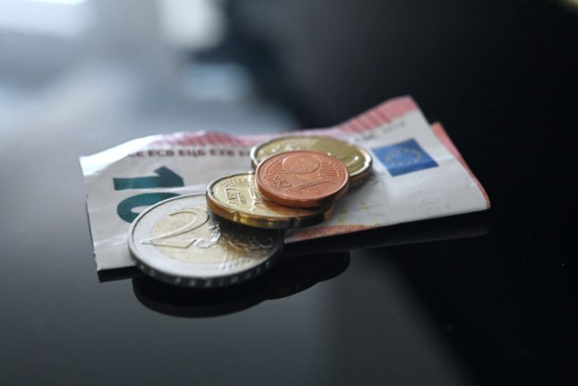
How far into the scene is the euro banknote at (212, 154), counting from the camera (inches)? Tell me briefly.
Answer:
Looks like 7.8 inches.
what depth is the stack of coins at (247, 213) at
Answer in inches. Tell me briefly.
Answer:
Maybe 6.5 inches.
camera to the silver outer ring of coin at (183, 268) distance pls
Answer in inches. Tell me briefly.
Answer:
6.2 inches, roughly.
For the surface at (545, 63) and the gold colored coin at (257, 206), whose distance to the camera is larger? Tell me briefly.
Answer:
The surface at (545, 63).
